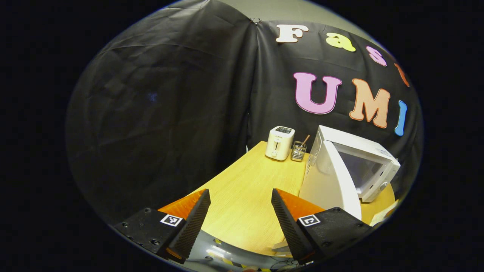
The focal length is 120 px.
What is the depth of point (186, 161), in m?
0.456
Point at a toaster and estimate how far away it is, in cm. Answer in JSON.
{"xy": [280, 142], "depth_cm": 58.4}
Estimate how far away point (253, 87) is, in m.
0.811
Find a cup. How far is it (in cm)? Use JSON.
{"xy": [298, 151], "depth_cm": 61.6}
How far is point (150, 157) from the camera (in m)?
0.319
